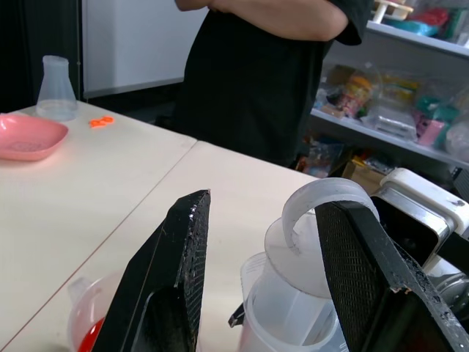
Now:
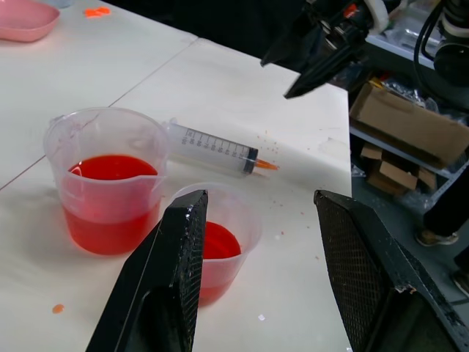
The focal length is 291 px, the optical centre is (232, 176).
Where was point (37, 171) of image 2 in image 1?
[43, 323]
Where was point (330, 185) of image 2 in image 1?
hidden
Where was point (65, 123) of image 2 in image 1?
[90, 290]
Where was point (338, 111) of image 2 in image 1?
hidden
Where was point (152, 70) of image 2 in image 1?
[157, 180]
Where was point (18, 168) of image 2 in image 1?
[22, 321]
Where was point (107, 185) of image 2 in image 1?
out of view
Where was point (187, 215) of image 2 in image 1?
on the gripper
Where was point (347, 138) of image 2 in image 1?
hidden
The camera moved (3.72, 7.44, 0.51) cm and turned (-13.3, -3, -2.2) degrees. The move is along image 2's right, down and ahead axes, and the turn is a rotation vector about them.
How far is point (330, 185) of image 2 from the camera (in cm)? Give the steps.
In image 1: hidden, so can't triangulate
Depth by eye: about 42.9 cm
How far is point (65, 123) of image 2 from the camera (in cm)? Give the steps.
In image 1: (90, 290)
Lens distortion: small
Without the rotation = (90, 290) rotated by (13.3, 3, 2.2) degrees = (113, 211)
Shift in y = 211 - 123 = 88 px
Pixels from centre = 211 - 176 = 35 px
Depth = (focal length * move down - pixels from centre * move ahead) / shift = (291 * 7.44 - 35 * 0.51) / 88 = (2165.04 - 17.85) / 88 = 2147.19 / 88 = 24.4 cm
